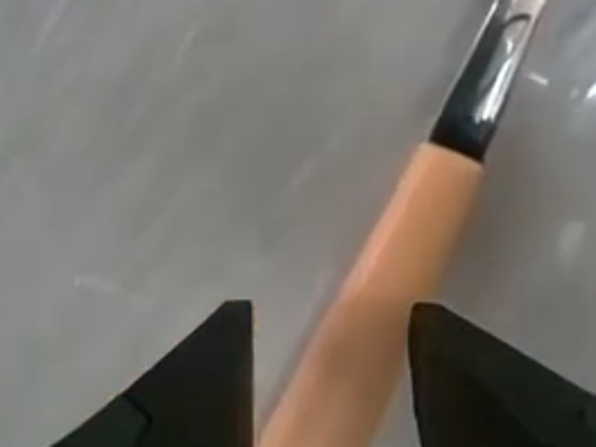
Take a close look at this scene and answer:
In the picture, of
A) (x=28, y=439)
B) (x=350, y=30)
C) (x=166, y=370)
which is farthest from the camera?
(x=28, y=439)

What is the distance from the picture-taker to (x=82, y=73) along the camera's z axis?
119 millimetres

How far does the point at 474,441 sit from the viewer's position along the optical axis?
0.265ft

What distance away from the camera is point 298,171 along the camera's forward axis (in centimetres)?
12.0

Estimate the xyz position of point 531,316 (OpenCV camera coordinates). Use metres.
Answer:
(0.038, 0.015, 0.122)

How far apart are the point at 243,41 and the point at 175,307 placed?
4.7 centimetres

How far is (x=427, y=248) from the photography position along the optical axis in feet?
0.374

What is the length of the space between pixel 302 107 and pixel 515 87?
33mm

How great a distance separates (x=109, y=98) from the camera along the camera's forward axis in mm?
119

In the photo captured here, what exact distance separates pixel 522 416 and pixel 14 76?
0.310 feet

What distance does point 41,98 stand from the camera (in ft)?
0.396

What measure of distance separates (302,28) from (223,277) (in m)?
0.044

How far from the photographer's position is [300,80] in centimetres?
11.5

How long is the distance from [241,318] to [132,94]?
4.4cm

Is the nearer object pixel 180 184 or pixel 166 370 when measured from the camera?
pixel 166 370

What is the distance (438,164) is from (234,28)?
38 millimetres

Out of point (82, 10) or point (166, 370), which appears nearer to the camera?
point (166, 370)

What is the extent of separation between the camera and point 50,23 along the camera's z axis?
0.383 feet

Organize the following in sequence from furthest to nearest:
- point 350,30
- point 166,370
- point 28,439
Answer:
point 28,439 > point 350,30 > point 166,370

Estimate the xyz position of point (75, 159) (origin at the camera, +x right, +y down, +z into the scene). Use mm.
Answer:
(-38, -11, 123)

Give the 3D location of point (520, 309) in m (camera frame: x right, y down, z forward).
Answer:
(0.036, 0.014, 0.122)

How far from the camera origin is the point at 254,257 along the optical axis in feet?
0.409

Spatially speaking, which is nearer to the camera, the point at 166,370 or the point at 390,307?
the point at 166,370
